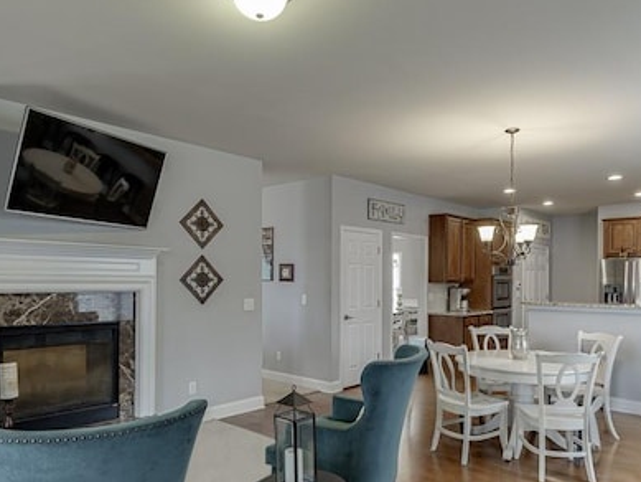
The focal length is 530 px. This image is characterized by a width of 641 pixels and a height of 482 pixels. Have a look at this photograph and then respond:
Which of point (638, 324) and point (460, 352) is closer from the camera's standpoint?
point (460, 352)

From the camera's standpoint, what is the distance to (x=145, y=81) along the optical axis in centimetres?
341

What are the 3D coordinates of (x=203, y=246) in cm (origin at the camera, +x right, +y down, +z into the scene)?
(-110, 6, 497)

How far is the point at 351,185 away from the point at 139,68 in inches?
142

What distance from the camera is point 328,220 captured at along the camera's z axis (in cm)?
619

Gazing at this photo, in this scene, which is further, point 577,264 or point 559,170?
point 577,264

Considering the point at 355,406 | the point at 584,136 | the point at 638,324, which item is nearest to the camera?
the point at 355,406

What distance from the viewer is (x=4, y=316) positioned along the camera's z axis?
12.1 ft

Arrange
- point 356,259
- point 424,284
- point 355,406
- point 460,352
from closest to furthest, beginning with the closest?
1. point 355,406
2. point 460,352
3. point 356,259
4. point 424,284

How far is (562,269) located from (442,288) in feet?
10.8

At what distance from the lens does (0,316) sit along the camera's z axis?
12.0ft

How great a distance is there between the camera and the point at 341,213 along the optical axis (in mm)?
6320

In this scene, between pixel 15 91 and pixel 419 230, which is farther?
pixel 419 230

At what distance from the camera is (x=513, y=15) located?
8.38ft

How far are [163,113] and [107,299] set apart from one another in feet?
5.15

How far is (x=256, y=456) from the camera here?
3.90 metres

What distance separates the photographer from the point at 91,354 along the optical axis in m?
4.23

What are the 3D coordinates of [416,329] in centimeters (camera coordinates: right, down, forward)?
(140, 130, 762)

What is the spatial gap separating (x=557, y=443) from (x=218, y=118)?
12.2ft

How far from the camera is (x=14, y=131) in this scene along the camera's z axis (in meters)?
3.81

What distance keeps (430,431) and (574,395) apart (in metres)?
1.40

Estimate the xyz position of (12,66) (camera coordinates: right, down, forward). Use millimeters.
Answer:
(-1811, -1013, 3186)

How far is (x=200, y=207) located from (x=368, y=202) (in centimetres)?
246
